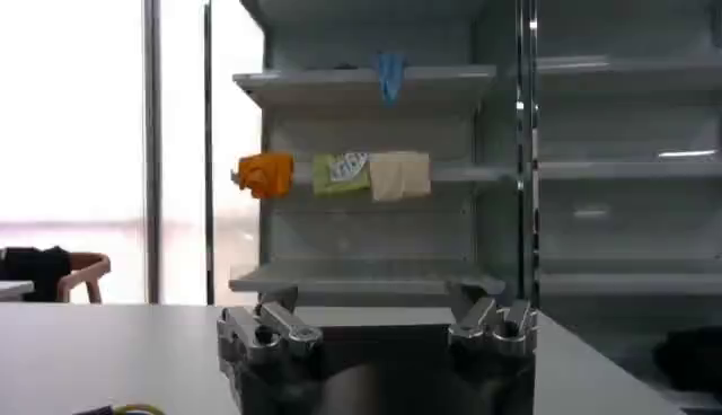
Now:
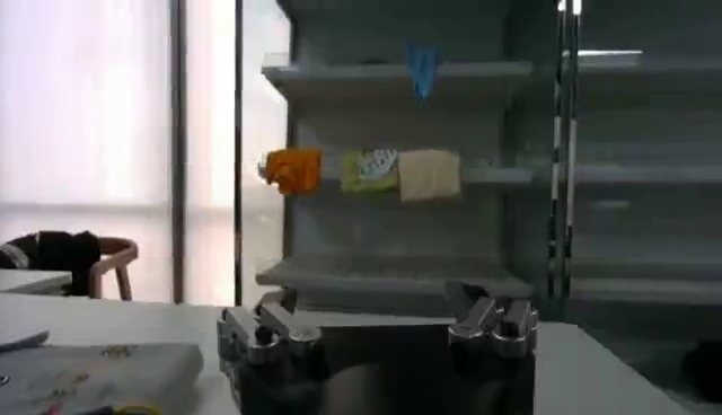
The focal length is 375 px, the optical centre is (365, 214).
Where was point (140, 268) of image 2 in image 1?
[112, 281]
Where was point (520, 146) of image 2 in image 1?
[489, 146]
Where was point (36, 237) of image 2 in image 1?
[2, 253]
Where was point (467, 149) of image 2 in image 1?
[439, 152]
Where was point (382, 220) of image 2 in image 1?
[358, 224]
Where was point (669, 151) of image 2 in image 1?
[631, 150]
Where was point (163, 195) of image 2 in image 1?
[137, 206]
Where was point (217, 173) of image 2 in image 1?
[192, 182]
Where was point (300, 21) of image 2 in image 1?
[274, 30]
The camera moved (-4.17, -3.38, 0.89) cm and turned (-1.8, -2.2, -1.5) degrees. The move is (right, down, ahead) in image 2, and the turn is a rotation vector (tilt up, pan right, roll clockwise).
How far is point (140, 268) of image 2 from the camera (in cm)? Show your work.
Same point in image 1: (112, 281)
Lens distortion: small
With the camera's turn undone = (112, 281) rotated by (1.8, 2.2, 1.5) degrees = (132, 261)
Shift in x = 132 - 140 = -8 px, too small to triangulate
Depth by eye ≈ 204.3 cm
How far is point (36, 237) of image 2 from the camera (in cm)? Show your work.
Same point in image 1: (2, 253)
Lens distortion: small
With the camera's turn undone = (2, 253) rotated by (1.8, 2.2, 1.5) degrees = (29, 231)
Shift in x = 29 - 36 = -7 px, too small to triangulate
Depth by eye ≈ 174.0 cm
